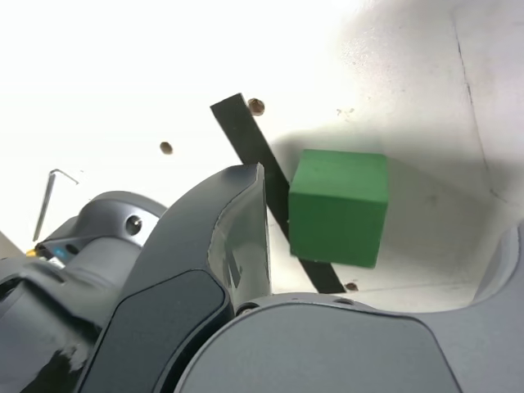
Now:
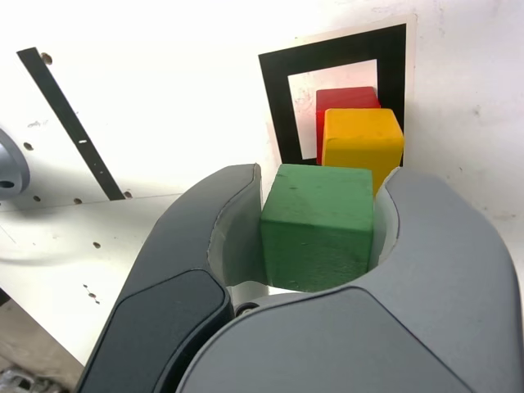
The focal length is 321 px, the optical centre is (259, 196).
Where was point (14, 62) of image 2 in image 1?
[205, 122]
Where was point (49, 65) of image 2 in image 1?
[258, 115]
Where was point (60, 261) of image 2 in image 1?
hidden
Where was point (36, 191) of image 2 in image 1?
hidden
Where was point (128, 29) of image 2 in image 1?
[424, 21]
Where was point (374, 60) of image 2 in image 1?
out of view
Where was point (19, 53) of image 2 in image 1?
[213, 107]
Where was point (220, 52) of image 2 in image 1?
out of view
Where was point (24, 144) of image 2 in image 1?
hidden
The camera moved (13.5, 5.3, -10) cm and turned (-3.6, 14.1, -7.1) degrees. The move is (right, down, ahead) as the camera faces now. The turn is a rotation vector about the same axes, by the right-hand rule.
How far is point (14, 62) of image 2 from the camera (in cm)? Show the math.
Same point in image 1: (205, 122)
Lens distortion: small
Without the rotation = (205, 122) rotated by (3.6, -14.1, 7.1) degrees = (129, 82)
Parallax in x = 129 − 14 = 115 px
Pixels from centre = 129 − 259 = -130 px
Depth = (focal length × move right − pixels from centre × move ahead) ÷ parallax = (321 × 13.5 − (-130) × (-10)) ÷ 115 = (4333.5 − 1300) ÷ 115 = 3033.5 ÷ 115 = 26.4 cm
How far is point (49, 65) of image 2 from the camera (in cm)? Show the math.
Same point in image 1: (258, 115)
Lens distortion: small
Without the rotation = (258, 115) rotated by (3.6, -14.1, 7.1) degrees = (189, 86)
Parallax in x = 189 − 49 = 140 px
Pixels from centre = 189 − 259 = -70 px
Depth = (focal length × move right − pixels from centre × move ahead) ÷ parallax = (321 × 13.5 − (-70) × (-10)) ÷ 140 = (4333.5 − 700) ÷ 140 = 3633.5 ÷ 140 = 26.0 cm
